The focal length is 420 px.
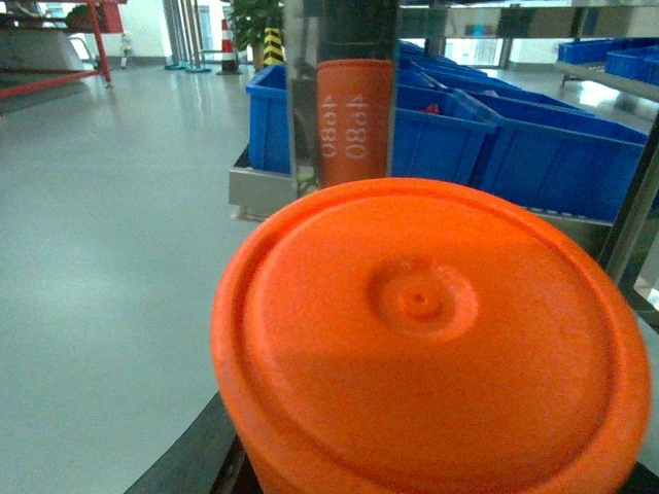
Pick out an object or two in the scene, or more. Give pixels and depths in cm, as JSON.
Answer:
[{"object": "large orange capacitor", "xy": [431, 341], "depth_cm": 6.8}]

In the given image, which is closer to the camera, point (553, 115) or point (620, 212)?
point (620, 212)

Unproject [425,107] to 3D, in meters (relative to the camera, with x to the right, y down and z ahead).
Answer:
(0.234, -0.390, 1.084)

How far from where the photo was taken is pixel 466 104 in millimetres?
955

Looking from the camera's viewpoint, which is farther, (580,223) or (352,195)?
(580,223)

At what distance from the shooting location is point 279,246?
68 mm

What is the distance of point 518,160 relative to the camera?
0.842m

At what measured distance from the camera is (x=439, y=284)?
72 millimetres

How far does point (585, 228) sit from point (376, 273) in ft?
3.118

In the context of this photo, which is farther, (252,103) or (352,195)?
(252,103)

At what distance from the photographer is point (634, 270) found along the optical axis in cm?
77.8

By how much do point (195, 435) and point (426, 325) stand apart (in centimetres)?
4.4

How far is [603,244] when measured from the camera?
891mm

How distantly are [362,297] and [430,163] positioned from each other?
814mm

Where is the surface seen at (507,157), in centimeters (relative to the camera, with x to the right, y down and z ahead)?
(34.6, -19.9, 83.8)

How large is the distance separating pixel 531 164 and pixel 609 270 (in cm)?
27.0

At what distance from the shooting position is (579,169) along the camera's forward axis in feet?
2.818

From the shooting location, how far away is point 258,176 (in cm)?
79.5
